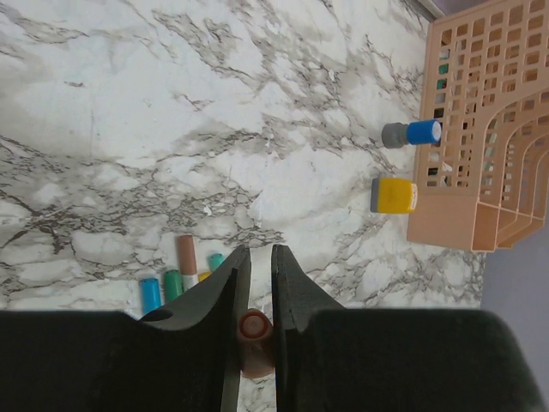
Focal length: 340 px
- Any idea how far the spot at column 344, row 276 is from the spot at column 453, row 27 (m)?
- 0.374m
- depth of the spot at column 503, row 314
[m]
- 0.676m
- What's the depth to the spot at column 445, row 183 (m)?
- 0.456m
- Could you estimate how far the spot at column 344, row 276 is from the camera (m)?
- 0.401m
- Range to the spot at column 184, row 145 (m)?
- 0.265m
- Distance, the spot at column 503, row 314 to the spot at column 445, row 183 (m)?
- 0.403m
